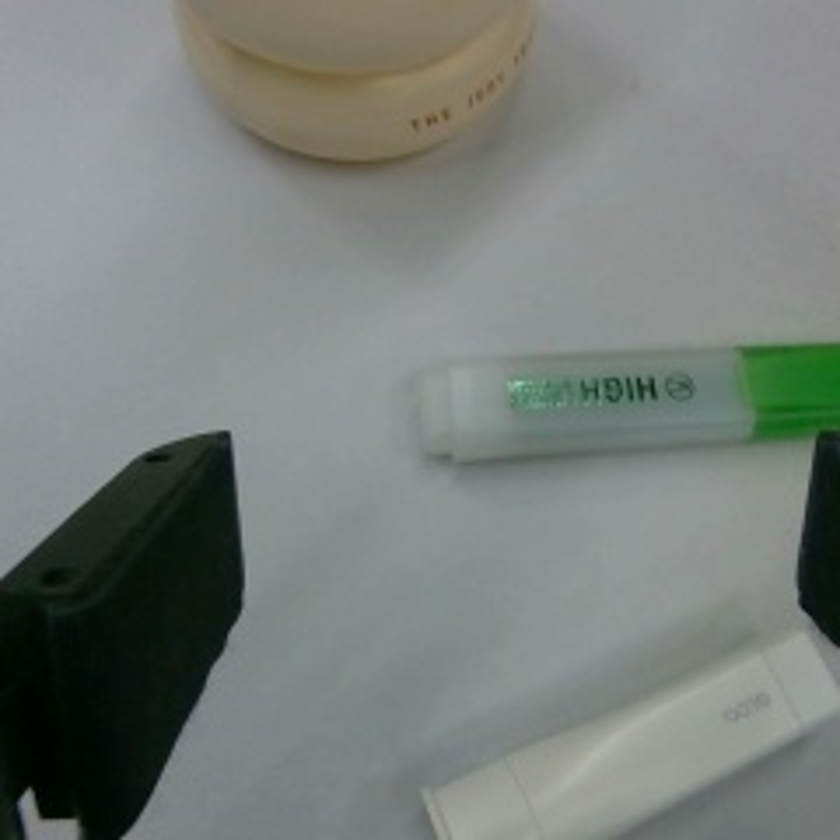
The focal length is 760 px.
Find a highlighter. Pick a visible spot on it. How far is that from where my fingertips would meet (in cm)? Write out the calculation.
Where the fingertips would meet: at (525, 470), depth ≈ 11.4 cm
Highlighter: at (659, 400), depth ≈ 18.5 cm
Ahead = object depth − fingertip depth = 18.5 − 11.4 = 7.1 cm
Right of the fingertips ≈ 3.9 cm
Down from the fingertips ≈ -1.2 cm
Straight-line distance = √(ahead² + right² + down²) = √(7.1² + 3.9² + (-1.2)²) = 8.2 cm
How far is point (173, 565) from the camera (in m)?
0.079
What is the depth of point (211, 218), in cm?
21.5
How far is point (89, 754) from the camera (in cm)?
6.6
